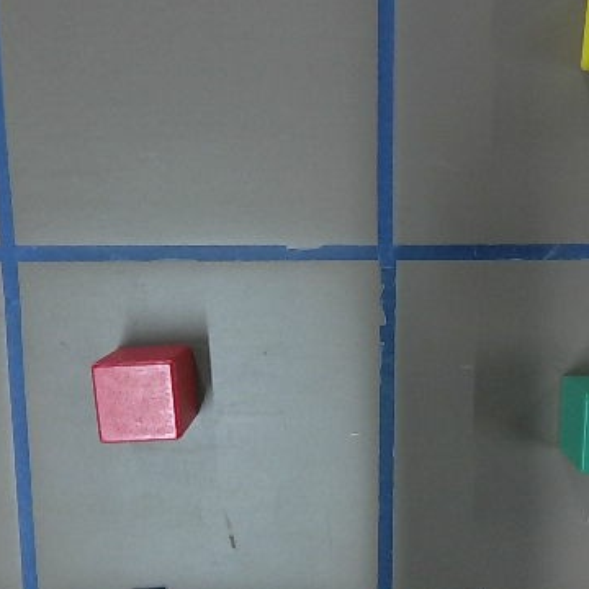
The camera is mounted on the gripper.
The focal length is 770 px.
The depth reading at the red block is 442 mm.
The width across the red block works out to 63 mm.
